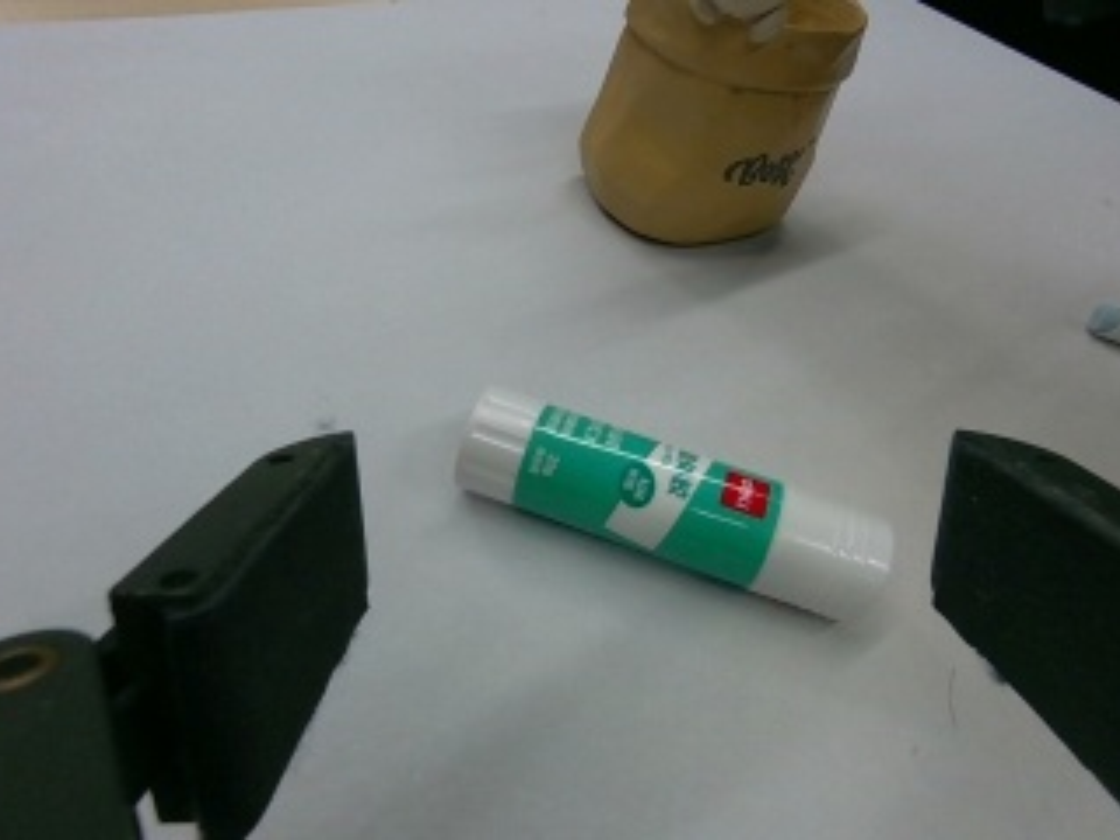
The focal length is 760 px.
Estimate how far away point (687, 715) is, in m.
0.15
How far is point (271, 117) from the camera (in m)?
0.28
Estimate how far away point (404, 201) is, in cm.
26.3
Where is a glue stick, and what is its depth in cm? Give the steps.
Pixel: (551, 463)
Edge pixels: (469, 430), (885, 579)
Span in pixels = sqrt((885 - 469)**2 + (579 - 430)**2) = 442 px
Actual span ~ 9.4 cm
Depth = focal length * actual span / span in pixels = 760 * 9.4 / 442 = 16.2 cm
